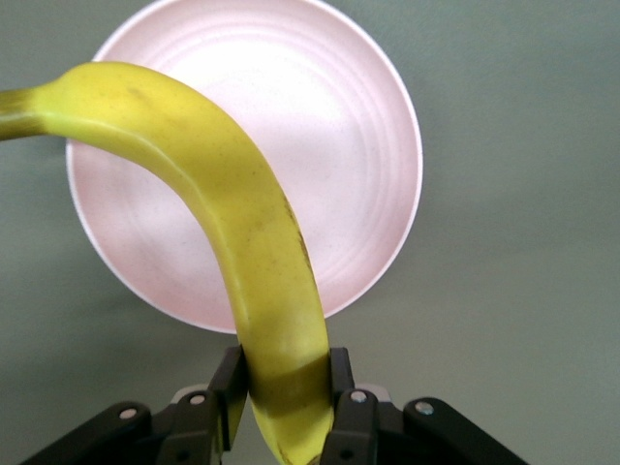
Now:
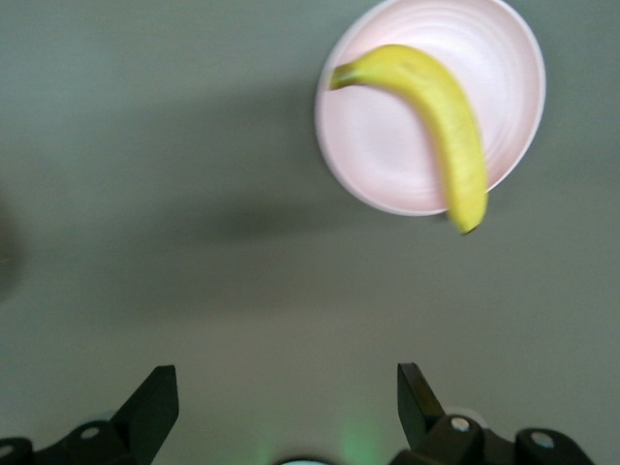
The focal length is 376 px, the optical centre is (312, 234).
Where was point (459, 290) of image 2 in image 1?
hidden
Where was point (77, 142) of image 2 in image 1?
out of view
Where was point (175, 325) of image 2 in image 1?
out of view
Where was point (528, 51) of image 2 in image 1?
[387, 81]
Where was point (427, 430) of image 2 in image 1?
on the gripper
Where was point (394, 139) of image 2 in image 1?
hidden
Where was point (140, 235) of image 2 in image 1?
out of view
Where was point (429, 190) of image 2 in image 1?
hidden
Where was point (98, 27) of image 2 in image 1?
out of view
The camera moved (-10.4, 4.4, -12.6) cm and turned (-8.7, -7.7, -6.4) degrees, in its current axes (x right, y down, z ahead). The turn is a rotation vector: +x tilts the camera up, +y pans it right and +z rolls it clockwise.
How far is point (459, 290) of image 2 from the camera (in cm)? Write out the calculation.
Match in image 1: hidden, so can't triangulate
Estimated depth ~ 44.1 cm
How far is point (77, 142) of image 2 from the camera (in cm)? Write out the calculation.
Match in image 1: out of view, so can't triangulate
Estimated depth ~ 39.3 cm
